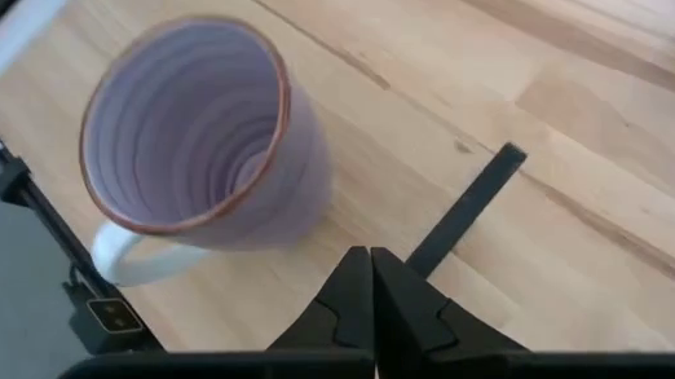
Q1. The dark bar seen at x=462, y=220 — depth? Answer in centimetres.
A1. about 18.5 centimetres

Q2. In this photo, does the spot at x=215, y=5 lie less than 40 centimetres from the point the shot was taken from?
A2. yes

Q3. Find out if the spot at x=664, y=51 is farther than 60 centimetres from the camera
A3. no

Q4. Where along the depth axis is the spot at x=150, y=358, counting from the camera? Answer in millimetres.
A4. about 35 millimetres

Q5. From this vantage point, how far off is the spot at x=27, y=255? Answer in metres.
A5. about 1.470 metres

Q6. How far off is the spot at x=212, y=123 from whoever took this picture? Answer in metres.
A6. about 0.201 metres

